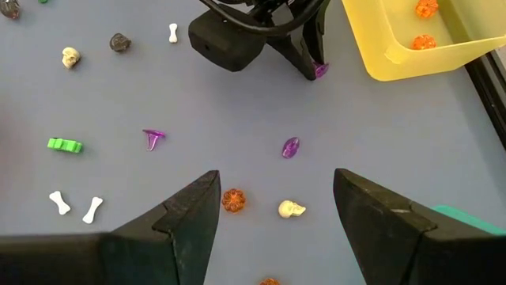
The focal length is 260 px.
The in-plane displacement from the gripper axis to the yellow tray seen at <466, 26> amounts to 0.22 m right and 0.08 m up.
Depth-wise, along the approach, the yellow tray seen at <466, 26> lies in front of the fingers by 0.21 m.
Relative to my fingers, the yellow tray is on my right.
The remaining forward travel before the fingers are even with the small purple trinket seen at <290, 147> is 0.15 m.
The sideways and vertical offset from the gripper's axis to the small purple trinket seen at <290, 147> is 0.03 m right and 0.04 m down.
